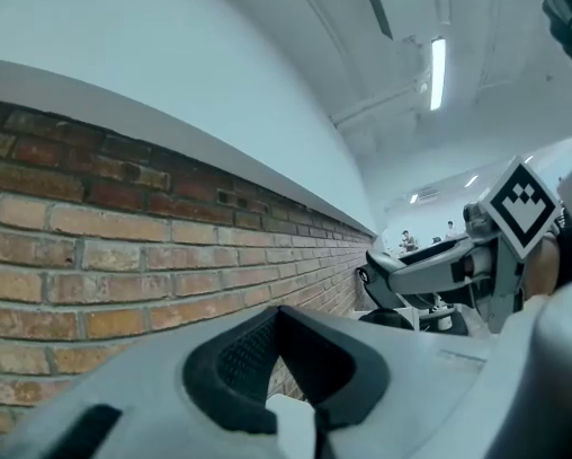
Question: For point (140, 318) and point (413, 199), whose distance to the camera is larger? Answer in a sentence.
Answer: It's point (413, 199).

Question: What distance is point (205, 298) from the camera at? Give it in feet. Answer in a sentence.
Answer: Point (205, 298) sits about 1.2 feet away.

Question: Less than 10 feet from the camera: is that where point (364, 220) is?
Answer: Yep.

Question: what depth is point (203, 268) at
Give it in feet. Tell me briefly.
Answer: Maybe 1.2 feet.

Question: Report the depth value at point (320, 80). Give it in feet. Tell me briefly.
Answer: Depth: 5.3 feet.

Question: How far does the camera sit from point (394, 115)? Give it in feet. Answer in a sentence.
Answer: The camera is 7.3 feet from point (394, 115).

